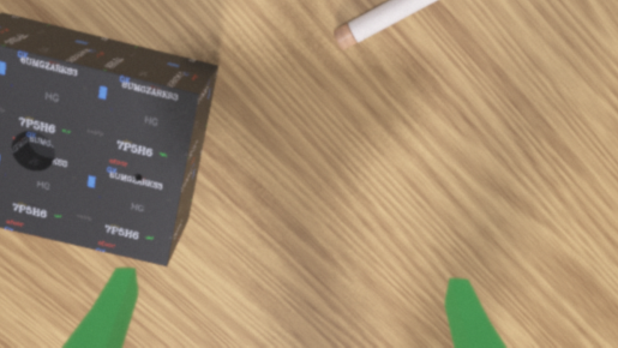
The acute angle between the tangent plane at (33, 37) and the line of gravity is 0 deg.
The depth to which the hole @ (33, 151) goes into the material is 18 mm.
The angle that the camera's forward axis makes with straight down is 25 deg.
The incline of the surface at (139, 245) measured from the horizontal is 0 deg.
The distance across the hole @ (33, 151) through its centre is 23 mm.
